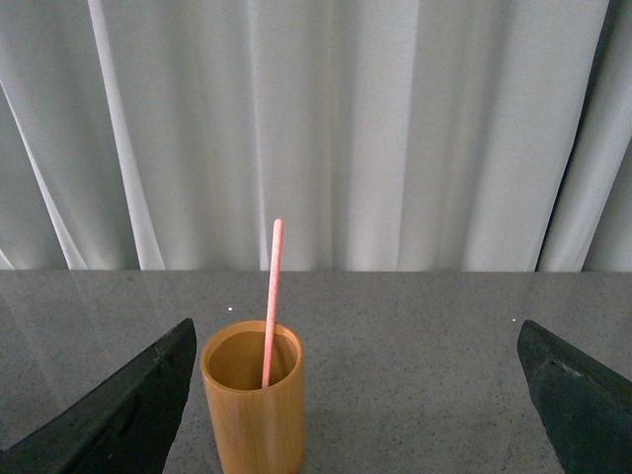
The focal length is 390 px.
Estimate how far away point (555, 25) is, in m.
0.458
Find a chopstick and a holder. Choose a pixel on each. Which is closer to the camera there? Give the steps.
Chopstick: at (272, 297), depth ≈ 32.2 cm
Holder: at (253, 395), depth ≈ 27.6 cm
Compare the depths: 27.6 < 32.2
Answer: holder
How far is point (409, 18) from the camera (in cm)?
45.1
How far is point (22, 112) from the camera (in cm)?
50.3
